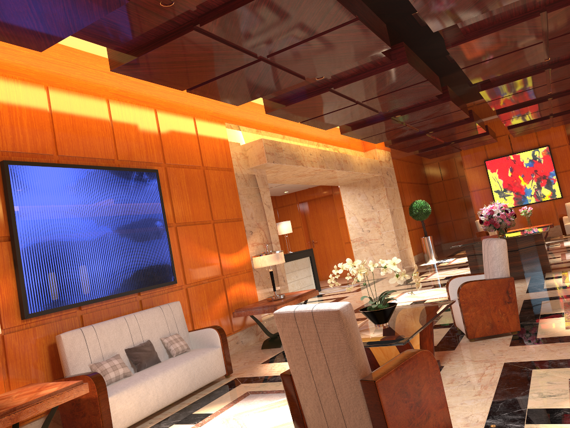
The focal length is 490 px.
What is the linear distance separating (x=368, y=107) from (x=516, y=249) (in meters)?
3.50

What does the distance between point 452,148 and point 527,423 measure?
42.9 ft

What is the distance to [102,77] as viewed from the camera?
5.90m

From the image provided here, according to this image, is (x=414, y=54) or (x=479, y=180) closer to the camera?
(x=414, y=54)

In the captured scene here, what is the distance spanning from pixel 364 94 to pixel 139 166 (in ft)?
11.1

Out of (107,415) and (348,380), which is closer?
(348,380)

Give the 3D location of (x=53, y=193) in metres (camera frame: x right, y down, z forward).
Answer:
(-2.30, -0.01, 4.89)

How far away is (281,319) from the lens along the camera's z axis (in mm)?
2861

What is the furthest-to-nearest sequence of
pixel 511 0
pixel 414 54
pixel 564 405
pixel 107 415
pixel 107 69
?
pixel 414 54 → pixel 107 69 → pixel 511 0 → pixel 107 415 → pixel 564 405

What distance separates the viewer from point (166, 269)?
19.7 ft

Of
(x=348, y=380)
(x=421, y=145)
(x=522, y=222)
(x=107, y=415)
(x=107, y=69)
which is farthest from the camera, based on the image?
(x=522, y=222)

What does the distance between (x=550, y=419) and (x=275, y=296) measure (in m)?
4.33

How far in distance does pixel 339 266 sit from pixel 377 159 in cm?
970

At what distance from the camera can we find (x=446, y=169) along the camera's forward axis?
19.4m

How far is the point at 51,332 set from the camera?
4603 mm

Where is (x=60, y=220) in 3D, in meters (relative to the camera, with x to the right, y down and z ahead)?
(-2.23, 0.26, 4.89)

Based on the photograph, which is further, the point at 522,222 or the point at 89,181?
the point at 522,222

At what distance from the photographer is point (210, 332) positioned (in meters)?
5.57

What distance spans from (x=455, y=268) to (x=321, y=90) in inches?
280

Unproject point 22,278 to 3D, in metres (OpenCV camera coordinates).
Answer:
(-2.35, 0.76, 4.42)

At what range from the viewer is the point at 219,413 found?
14.1ft

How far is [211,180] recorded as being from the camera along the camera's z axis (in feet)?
23.9

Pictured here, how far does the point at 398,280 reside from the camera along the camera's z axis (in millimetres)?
4244
